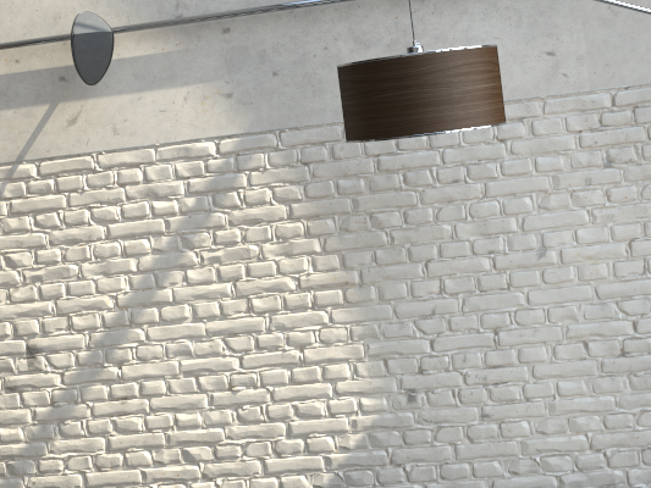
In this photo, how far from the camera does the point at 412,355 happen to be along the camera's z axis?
4.64m

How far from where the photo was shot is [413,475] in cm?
471

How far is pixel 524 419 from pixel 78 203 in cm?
210

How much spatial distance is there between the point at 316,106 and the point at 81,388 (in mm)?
1620

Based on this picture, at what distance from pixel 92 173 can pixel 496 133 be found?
173cm

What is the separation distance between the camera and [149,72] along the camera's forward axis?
4.56 meters

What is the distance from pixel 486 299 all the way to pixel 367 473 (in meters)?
0.91

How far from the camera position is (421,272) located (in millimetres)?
4590

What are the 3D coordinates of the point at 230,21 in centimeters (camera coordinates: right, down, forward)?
(-40, -94, 450)

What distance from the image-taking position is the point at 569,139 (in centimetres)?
447

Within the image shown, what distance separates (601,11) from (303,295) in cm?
169

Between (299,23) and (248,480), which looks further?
(248,480)

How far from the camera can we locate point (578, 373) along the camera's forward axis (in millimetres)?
4597

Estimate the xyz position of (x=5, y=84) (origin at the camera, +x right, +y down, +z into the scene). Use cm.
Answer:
(-140, -69, 461)

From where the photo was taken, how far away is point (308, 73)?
451 centimetres

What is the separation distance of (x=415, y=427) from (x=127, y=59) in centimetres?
199

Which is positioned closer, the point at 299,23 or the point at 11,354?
the point at 299,23

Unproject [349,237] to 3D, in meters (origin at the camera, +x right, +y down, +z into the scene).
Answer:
(0.10, -0.03, 4.59)

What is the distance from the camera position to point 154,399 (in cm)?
475

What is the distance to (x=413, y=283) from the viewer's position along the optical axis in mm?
4596
